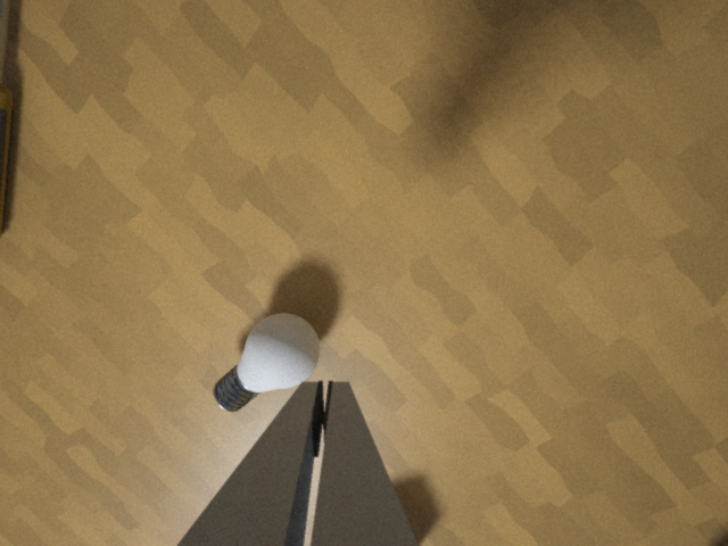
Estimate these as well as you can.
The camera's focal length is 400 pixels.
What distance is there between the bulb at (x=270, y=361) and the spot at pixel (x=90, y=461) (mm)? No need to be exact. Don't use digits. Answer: One hundred forty-eight millimetres
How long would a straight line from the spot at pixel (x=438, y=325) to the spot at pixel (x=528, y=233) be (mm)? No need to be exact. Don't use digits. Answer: Fifty-five millimetres
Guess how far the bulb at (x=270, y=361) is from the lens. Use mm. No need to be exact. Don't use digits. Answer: One hundred fifty-nine millimetres
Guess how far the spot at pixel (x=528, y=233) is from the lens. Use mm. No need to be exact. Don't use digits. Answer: One hundred sixty-eight millimetres
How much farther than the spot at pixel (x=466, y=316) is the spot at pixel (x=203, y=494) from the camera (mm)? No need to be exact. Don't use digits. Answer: Forty millimetres
